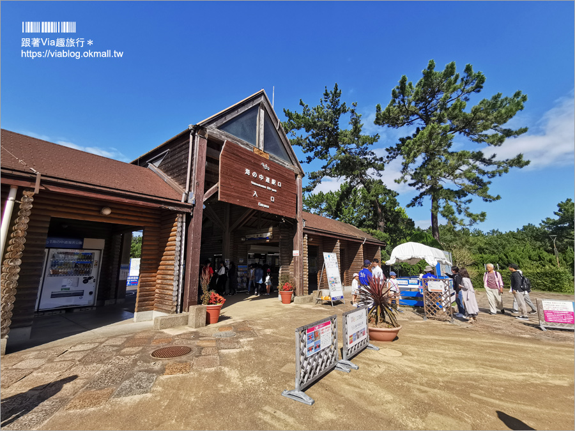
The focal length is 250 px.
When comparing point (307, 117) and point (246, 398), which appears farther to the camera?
point (307, 117)

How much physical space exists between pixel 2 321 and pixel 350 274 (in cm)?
1664

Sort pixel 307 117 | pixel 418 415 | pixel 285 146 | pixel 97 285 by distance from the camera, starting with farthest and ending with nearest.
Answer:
1. pixel 307 117
2. pixel 285 146
3. pixel 97 285
4. pixel 418 415

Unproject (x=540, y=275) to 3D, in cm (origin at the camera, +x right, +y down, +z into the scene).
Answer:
(2071, 491, 2048)

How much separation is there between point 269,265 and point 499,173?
2008cm

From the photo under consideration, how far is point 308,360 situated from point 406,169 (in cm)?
2204

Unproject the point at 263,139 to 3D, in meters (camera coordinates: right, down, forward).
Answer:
(-1.06, -3.36, 11.07)

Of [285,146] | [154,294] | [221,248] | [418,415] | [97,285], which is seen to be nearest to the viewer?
[418,415]

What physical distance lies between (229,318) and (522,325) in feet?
30.6

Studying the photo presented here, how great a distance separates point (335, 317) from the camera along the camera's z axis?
4375 millimetres

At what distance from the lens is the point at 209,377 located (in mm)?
3949

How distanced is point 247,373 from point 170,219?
18.0 ft

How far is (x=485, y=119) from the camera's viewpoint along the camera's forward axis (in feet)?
67.1

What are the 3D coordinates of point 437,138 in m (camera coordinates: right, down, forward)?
(11.69, -5.98, 19.55)

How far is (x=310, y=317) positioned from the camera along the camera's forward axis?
28.6 feet

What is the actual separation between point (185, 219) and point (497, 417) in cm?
803

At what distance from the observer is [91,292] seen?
9.33m

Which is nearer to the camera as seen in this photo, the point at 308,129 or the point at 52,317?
the point at 52,317

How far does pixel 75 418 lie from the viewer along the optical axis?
2877 millimetres

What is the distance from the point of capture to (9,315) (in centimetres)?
493

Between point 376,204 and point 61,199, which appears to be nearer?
point 61,199

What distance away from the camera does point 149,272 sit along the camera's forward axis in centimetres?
798

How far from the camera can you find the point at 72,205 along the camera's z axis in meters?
6.50
